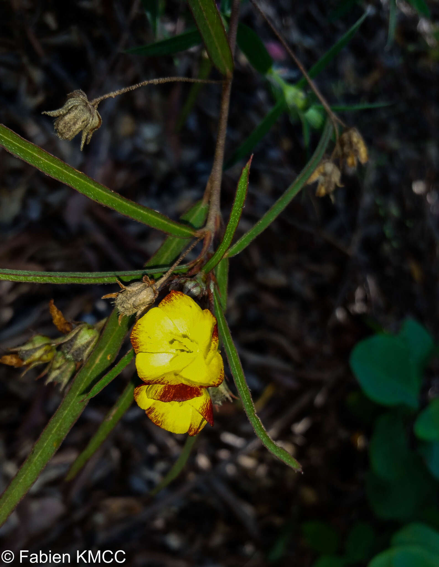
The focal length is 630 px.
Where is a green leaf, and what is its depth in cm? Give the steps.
Position in the image: (244, 387)
Endpoints: (213, 292), (295, 469)
Size in the image = √((295 − 213)² + (469 − 292)²) = 195 px
Actual size ≈ 3.5 cm
Depth = focal length × actual size / size in the image = 630 × 3.5 / 195 = 11.3 cm
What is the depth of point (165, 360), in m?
0.11
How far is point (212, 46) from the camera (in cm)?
12.5
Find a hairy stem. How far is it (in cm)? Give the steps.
Position in the image: (151, 82)
Endpoints: (90, 100), (222, 81)
Size in the image = √((222 − 90)² + (100 − 81)²) = 133 px
Actual size ≈ 2.5 cm
Depth = focal length × actual size / size in the image = 630 × 2.5 / 133 = 11.8 cm
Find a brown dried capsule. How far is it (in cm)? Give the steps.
Position in the image: (76, 118)
Endpoints: (80, 90), (81, 149)
Size in the image = √((81 − 80)² + (149 − 90)²) = 59 px
Actual size ≈ 1.1 cm
Depth = focal length × actual size / size in the image = 630 × 1.1 / 59 = 11.7 cm
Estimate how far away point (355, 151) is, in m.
0.14
